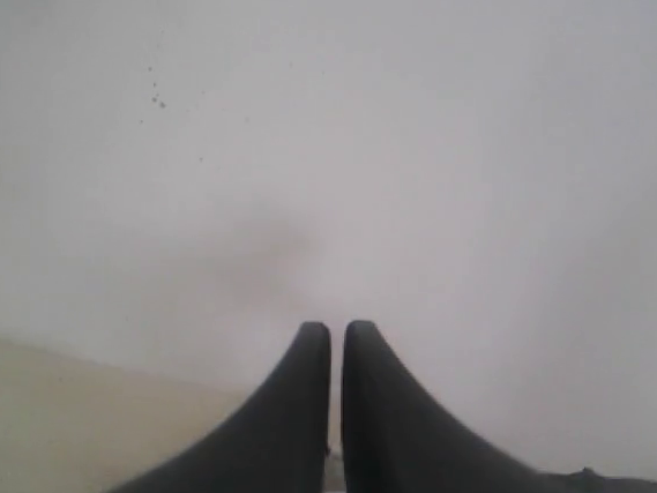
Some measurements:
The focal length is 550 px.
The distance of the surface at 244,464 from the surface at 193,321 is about 67 cm.
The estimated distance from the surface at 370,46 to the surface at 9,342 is 53 cm.
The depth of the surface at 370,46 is 66 cm.
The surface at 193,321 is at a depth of 71 cm.
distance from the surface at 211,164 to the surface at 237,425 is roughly 59 cm
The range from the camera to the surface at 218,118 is 63 cm.
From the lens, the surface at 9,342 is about 63 cm away.
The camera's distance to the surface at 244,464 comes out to 6 cm.
